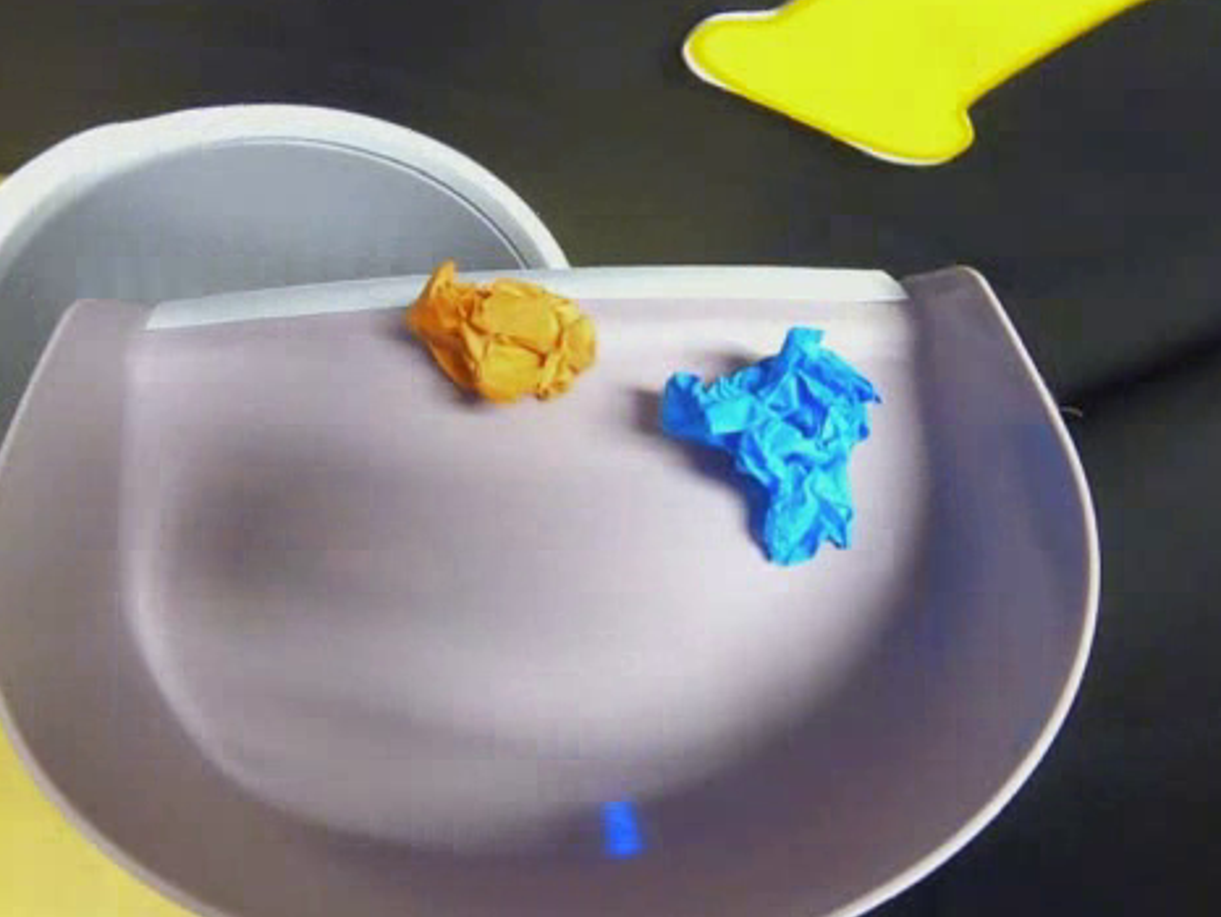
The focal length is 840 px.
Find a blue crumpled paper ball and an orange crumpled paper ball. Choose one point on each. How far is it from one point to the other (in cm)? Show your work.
Blue crumpled paper ball: pixel (779, 433), depth ≈ 17.1 cm
Orange crumpled paper ball: pixel (504, 331), depth ≈ 17.7 cm
Difference across the image ≈ 6.4 cm
Depth difference = 17.7 − 17.1 = 0.6 cm
Distance = √(difference across the image² + depth difference²) = √(6.4² + 0.6²) = 6.4 cm
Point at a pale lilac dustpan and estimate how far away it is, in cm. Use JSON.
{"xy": [538, 635], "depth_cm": 17.2}
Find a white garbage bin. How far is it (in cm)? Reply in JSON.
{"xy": [171, 239], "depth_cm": 32.7}
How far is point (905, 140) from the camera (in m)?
0.35
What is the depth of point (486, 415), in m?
0.18
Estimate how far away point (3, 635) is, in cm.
13.3
